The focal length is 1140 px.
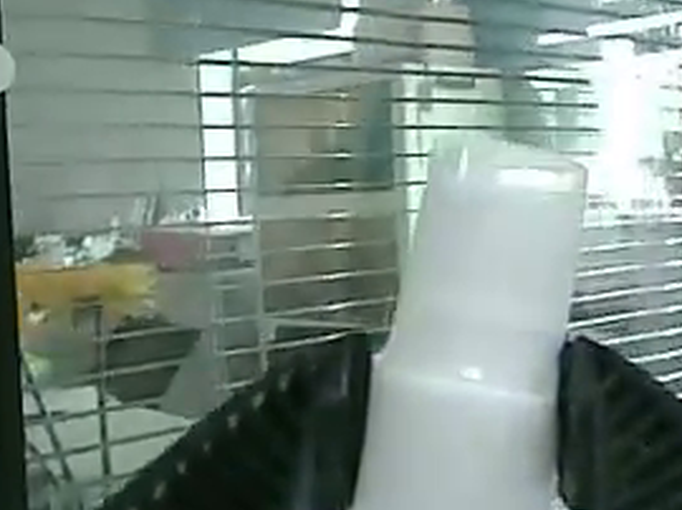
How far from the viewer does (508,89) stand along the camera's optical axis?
1.054 meters

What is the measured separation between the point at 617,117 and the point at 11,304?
659mm

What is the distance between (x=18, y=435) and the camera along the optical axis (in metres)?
0.762

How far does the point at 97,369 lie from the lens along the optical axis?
80.2cm

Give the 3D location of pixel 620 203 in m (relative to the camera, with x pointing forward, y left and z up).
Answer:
(1.159, -0.289, 0.053)

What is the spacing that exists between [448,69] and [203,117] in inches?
10.11

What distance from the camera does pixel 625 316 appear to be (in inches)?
45.85

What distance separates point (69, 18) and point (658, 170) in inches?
26.27

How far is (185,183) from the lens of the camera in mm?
844

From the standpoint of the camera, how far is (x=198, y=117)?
85.3 cm

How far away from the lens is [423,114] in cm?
98.6

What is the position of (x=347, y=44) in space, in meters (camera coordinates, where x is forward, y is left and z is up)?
(0.939, -0.005, 0.174)

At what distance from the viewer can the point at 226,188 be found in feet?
2.840

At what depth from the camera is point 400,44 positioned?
3.190 feet

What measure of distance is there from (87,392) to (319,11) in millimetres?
348

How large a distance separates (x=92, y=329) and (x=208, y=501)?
709 mm

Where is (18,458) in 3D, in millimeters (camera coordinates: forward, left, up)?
(763, 201, -128)

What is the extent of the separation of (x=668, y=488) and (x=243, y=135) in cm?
78.8
